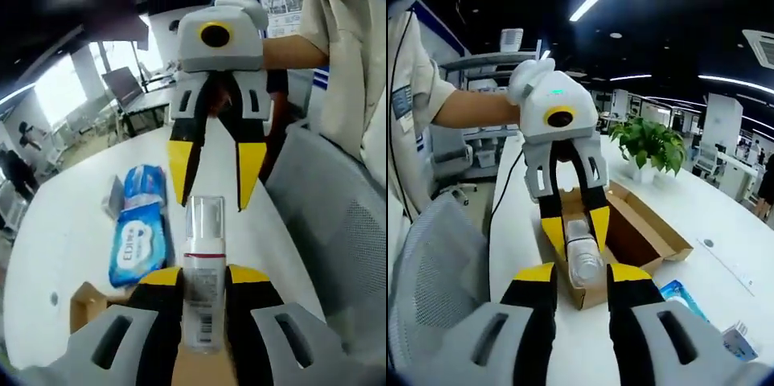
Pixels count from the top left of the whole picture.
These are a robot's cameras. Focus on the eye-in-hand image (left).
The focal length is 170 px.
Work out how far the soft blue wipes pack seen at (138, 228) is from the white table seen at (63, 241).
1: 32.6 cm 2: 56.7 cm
1
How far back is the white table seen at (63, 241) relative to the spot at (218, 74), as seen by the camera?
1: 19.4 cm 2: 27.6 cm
2
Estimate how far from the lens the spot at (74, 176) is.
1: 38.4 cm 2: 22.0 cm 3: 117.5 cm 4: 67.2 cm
4
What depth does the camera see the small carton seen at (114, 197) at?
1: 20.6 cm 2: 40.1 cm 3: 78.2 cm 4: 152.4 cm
2
